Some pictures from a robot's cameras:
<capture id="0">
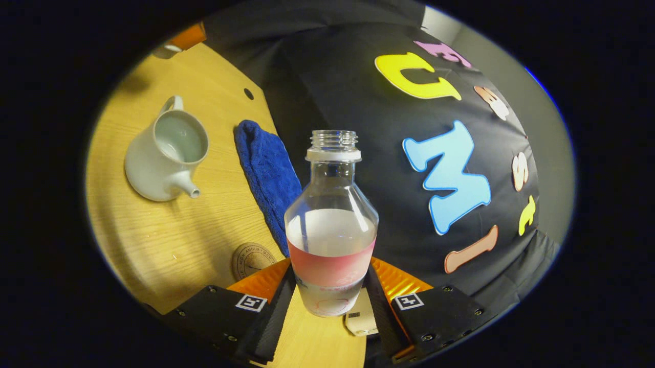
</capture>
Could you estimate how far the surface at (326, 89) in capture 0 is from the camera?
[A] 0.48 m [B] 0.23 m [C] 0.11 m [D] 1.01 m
A
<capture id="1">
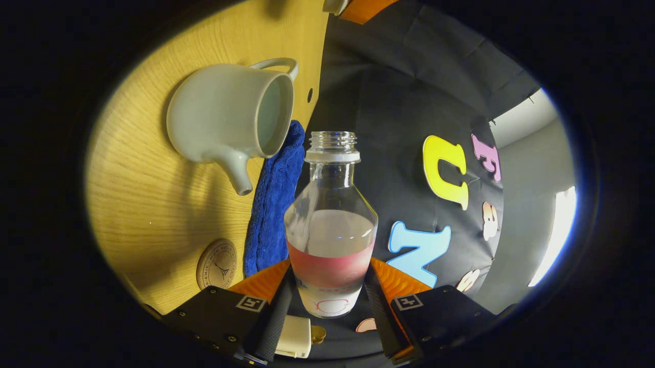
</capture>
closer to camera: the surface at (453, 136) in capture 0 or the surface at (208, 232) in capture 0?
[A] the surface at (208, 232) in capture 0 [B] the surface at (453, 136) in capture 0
A
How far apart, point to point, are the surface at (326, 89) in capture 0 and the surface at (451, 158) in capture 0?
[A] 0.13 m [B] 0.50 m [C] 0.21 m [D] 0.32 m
B
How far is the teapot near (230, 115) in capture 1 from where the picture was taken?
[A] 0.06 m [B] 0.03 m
A
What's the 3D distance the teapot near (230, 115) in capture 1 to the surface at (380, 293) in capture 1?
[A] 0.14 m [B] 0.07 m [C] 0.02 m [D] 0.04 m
A
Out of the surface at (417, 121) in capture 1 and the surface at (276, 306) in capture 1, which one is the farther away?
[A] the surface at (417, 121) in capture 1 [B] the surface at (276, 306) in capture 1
A
